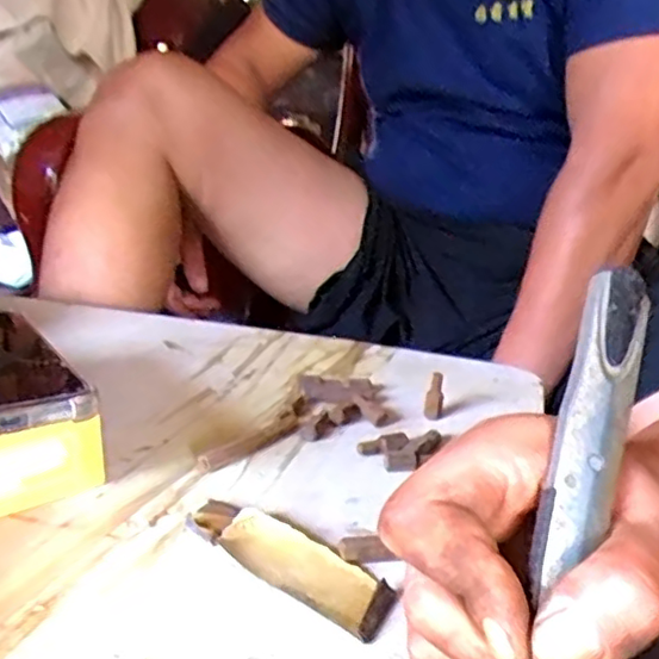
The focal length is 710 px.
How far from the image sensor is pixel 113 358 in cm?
51.9

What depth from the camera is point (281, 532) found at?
32.1 cm

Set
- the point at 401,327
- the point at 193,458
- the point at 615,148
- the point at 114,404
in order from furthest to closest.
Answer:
the point at 401,327 → the point at 615,148 → the point at 114,404 → the point at 193,458

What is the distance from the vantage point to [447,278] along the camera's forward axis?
0.80 m

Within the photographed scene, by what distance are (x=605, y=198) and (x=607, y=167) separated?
29 mm

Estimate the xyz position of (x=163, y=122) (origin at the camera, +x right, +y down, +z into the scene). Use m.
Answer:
(-0.182, -0.228, 0.774)

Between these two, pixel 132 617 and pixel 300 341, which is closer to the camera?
pixel 132 617

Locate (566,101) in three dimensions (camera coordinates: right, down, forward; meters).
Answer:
(0.235, -0.226, 0.699)

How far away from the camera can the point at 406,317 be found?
821mm

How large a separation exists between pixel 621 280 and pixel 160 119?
2.156 ft

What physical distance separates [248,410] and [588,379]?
10.89 inches

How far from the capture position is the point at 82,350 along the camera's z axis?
52.4 cm

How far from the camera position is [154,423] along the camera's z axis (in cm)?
42.4

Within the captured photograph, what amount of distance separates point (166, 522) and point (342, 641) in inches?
4.19

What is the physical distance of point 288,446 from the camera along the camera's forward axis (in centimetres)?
40.2

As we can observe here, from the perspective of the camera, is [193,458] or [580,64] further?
[580,64]

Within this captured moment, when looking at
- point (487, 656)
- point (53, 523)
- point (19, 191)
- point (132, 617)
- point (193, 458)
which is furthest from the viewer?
point (19, 191)

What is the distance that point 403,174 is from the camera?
82.6 centimetres

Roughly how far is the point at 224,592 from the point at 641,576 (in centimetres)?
17.7

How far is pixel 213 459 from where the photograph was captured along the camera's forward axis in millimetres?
372

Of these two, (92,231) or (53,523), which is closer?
(53,523)

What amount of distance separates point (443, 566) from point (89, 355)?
15.80 inches

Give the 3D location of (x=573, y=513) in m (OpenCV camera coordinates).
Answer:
(0.064, 0.048, 0.184)
